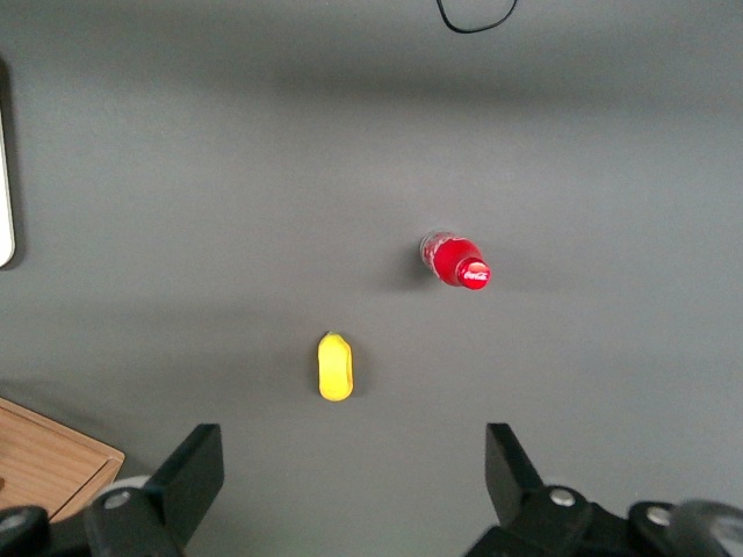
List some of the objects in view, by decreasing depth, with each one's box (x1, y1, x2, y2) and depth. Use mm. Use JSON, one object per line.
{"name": "yellow object", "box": [318, 333, 353, 402], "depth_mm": 573}
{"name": "red soda bottle", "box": [420, 231, 491, 290], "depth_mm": 468}

